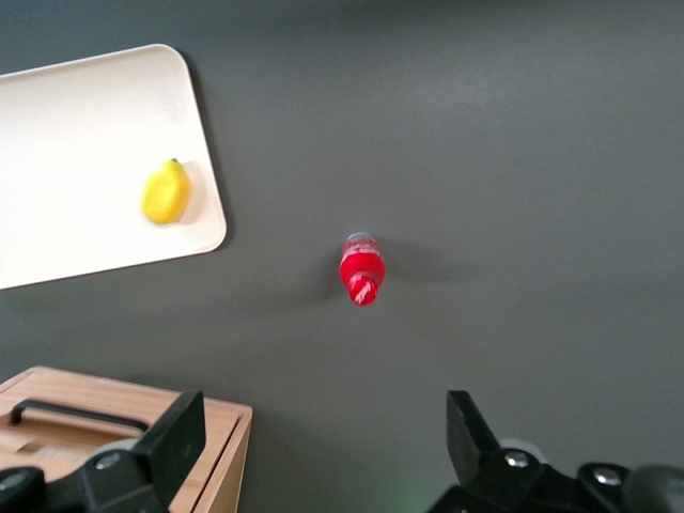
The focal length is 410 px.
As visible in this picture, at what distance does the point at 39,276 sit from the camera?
579 mm

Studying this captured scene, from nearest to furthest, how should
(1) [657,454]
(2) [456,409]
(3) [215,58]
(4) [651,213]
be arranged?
(2) [456,409], (3) [215,58], (4) [651,213], (1) [657,454]

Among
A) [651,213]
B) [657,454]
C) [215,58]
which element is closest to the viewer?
[215,58]

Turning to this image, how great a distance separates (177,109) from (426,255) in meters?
0.381

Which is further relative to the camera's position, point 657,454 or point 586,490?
point 657,454

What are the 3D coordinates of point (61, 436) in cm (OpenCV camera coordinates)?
(-34.1, 21.5, 48.7)

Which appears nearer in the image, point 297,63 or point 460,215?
point 297,63

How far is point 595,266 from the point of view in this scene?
0.573 m

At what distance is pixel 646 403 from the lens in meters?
0.620

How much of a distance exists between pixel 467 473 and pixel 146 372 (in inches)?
24.17

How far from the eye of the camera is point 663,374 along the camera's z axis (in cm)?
61.0

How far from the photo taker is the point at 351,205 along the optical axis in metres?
0.556

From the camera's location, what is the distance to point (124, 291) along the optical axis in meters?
0.584

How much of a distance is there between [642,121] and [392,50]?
33.8 centimetres

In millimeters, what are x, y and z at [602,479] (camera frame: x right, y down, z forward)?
(54, 47, 86)

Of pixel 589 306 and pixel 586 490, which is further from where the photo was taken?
pixel 589 306

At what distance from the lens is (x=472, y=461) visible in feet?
0.346

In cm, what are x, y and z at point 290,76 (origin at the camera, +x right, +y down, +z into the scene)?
(-7.2, -22.9, 52.0)

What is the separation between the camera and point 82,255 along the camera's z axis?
0.572m

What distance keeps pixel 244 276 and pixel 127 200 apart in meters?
0.186

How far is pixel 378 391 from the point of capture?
617 mm

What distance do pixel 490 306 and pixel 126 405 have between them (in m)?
0.526

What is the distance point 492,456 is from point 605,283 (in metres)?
0.585
